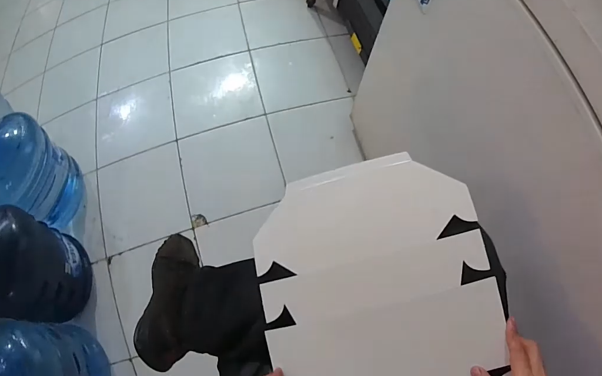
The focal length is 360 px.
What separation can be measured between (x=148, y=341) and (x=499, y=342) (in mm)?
472

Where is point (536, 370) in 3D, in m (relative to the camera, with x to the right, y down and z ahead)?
(0.239, 0.188, 0.280)

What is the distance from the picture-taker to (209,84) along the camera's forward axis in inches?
46.61

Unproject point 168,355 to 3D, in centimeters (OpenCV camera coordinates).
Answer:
(-20.4, 23.0, 46.2)

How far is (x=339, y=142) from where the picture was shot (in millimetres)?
1134

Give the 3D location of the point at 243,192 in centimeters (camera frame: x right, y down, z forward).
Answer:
(-16.7, 1.1, 103.5)

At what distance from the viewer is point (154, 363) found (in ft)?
1.510

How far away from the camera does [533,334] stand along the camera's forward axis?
43.6 cm

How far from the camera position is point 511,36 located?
388mm

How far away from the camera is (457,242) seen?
38.2 cm

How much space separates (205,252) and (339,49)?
827 mm

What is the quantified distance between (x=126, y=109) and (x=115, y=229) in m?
0.422

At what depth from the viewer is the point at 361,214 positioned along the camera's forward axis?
43.3cm

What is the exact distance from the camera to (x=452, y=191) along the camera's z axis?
40.7cm

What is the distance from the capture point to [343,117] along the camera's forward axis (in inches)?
45.36
